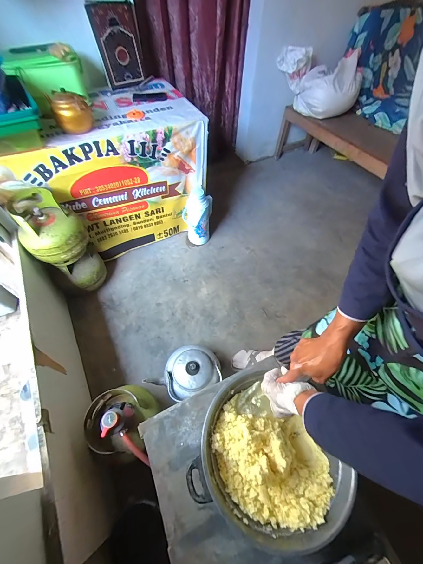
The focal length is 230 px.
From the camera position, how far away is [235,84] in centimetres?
154.4

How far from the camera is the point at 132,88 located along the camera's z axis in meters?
1.186

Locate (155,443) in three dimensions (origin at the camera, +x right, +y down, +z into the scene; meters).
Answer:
(-0.139, 0.402, 0.573)

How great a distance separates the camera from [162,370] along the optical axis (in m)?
1.053

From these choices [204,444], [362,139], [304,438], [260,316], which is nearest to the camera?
[204,444]

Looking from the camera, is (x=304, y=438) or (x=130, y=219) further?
(x=130, y=219)

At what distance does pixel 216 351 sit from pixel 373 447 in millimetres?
870

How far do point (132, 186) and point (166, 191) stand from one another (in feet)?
0.603

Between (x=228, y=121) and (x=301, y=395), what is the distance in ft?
6.329

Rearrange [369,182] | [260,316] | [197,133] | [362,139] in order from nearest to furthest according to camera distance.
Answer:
1. [197,133]
2. [260,316]
3. [362,139]
4. [369,182]

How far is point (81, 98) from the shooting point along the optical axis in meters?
0.895

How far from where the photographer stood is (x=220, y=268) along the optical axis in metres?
1.388

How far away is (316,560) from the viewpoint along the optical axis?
455mm

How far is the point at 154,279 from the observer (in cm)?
132.9

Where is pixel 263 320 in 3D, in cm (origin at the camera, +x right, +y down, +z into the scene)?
(27.6, 20.3, 121.0)

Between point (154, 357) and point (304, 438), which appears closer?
point (304, 438)

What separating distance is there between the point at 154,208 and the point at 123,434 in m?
1.064

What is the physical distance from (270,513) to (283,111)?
2.204 metres

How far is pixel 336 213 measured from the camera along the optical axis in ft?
5.473

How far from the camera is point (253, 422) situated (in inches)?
20.62

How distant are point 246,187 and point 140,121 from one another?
0.976m

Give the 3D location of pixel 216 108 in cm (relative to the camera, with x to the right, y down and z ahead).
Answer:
(3.7, -122.1, 161.7)
